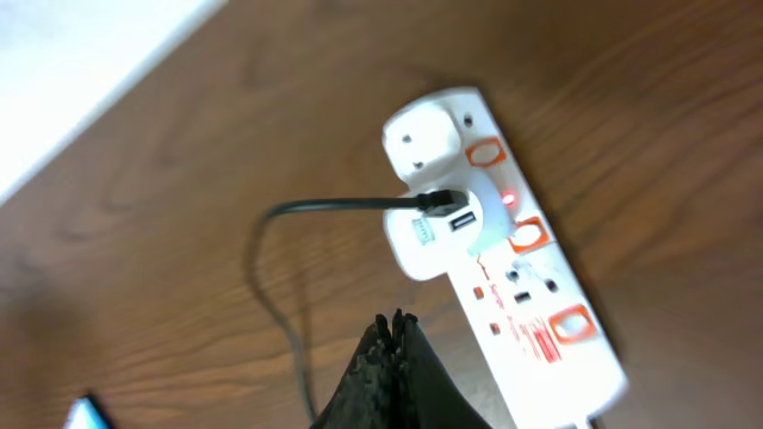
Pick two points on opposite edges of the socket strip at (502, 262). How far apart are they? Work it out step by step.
True size ≈ 6.6 cm
Endpoints: (453, 286), (555, 237)
Size in the image = √((555 - 453)² + (286 - 237)²) = 113 px
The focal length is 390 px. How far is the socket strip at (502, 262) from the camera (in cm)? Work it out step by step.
Distance from the camera = focal length · true size / size in the image = 390 · 6.6 / 113 = 22.8 cm
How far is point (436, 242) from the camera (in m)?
0.209
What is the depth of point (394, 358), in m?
0.077
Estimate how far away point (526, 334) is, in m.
0.218
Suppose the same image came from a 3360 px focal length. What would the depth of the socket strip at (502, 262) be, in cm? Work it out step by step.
Distance from the camera = focal length · true size / size in the image = 3360 · 6.6 / 113 = 196.2 cm
